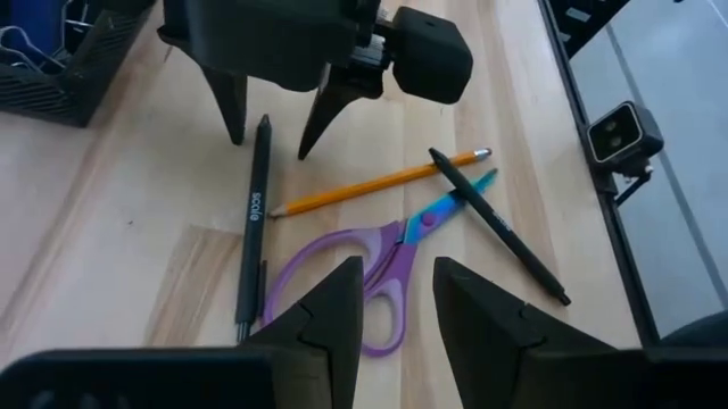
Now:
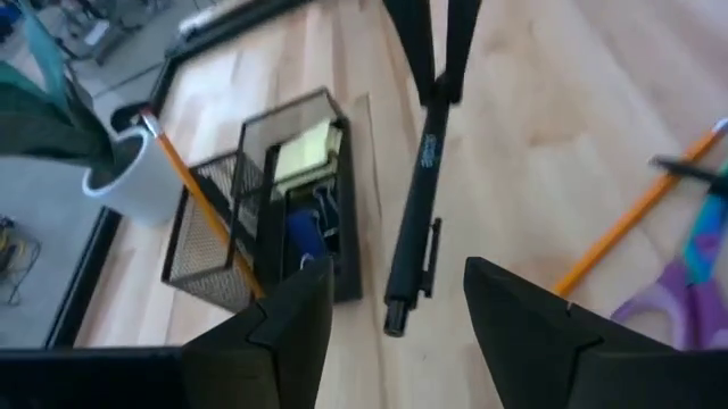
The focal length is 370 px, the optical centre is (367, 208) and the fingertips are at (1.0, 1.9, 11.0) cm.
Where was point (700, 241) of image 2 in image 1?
[425, 218]
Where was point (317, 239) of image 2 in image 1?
[55, 24]
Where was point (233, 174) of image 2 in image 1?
out of view
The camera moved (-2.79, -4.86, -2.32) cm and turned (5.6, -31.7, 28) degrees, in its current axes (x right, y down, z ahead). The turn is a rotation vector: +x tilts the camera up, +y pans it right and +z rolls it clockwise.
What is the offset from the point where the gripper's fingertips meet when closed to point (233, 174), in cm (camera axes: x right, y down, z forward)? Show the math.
In image 1: out of view, so can't triangulate
Estimated depth ≈ 29.7 cm
Right of the camera = (x − centre x) × depth / focal length = (233 − 367) × 29.7 / 370 = -10.8 cm
Down from the camera = (y − centre y) × depth / focal length = (174 − 208) × 29.7 / 370 = -2.7 cm
From the fingertips = (right, down, depth) − fingertips = (-10.8, -2.7, 29.7) − (1.0, 1.9, 11.0) = (-11.8, -4.6, 18.7) cm
Between the fingers? no
